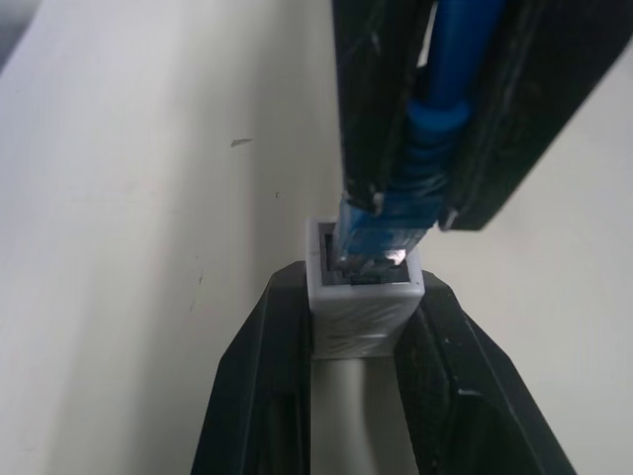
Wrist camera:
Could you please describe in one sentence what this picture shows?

Black gripper fingers hold a blue cable with a clear plug at the opening of a small white block, which is held between two other black fingers above a pale surface.

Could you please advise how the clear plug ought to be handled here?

Gently, keeping it aligned with the opening

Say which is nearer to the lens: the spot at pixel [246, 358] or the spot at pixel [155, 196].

the spot at pixel [246, 358]

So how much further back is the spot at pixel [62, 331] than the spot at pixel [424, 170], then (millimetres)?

45 millimetres

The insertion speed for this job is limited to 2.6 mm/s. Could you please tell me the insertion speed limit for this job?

2.6 mm/s

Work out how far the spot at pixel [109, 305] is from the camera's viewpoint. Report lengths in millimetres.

100 millimetres

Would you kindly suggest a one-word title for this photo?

Connection

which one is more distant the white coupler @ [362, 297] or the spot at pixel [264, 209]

the spot at pixel [264, 209]

